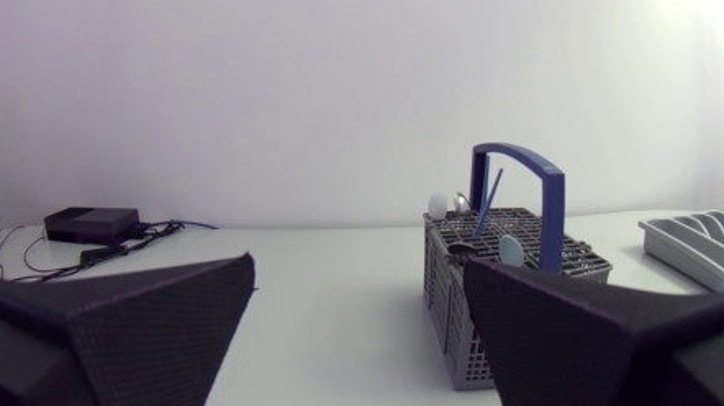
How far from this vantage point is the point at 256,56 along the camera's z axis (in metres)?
0.722

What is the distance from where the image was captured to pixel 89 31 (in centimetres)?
68.4

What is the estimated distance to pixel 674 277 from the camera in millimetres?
444

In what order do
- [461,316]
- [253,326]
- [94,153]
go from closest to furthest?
[461,316], [253,326], [94,153]

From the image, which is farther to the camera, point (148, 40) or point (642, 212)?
point (642, 212)

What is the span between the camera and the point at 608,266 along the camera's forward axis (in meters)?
0.268

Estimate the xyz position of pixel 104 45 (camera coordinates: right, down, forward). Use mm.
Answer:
(-646, -374, 696)

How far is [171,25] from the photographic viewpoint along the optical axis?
696 mm

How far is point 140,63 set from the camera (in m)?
0.714

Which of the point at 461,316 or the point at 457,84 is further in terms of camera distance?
the point at 457,84

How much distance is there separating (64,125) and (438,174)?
0.969 meters

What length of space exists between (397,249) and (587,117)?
56.9 cm

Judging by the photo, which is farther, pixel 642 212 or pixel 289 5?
pixel 642 212

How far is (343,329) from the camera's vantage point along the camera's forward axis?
43.2cm

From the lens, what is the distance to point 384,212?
81.4cm

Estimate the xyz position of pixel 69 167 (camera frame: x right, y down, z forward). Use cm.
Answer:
(-78.6, -7.4, 76.8)

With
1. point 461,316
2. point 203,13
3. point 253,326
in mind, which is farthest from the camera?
point 203,13

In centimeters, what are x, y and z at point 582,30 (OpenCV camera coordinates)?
(53.7, -40.9, 71.4)

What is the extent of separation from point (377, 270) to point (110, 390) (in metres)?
0.556

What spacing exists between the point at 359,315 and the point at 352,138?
0.416 meters

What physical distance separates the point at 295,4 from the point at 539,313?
31.10 inches

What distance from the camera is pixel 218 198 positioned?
799 mm

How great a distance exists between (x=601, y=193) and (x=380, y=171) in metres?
0.582
